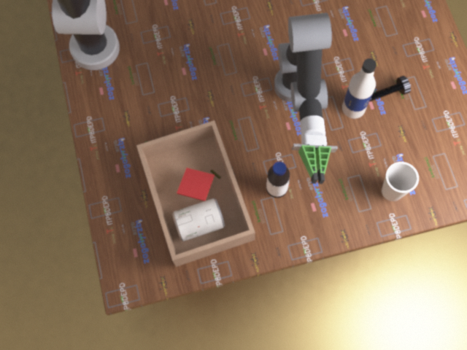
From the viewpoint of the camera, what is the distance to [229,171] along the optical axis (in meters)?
1.50

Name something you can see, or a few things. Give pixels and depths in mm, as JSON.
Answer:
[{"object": "can", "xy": [198, 219], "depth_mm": 1467}]

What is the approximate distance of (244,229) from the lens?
153.2 cm

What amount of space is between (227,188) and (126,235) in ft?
0.89

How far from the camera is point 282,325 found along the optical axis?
6.924 ft

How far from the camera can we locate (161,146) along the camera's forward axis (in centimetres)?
156.5

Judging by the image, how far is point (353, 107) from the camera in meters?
1.57

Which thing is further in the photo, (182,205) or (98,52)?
(98,52)

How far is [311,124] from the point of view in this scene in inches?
55.84

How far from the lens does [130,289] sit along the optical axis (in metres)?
1.49

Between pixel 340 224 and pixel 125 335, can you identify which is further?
pixel 125 335

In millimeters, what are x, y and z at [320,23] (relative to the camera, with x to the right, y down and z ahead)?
(171, -296, 1232)

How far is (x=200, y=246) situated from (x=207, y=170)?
0.19 m

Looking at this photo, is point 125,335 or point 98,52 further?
point 125,335

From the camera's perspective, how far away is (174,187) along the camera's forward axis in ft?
5.15

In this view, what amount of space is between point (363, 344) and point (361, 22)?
1048mm

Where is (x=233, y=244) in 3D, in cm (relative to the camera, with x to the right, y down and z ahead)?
(-0.1, 16.5, 149.3)

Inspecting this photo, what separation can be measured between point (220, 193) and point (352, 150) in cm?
35.3
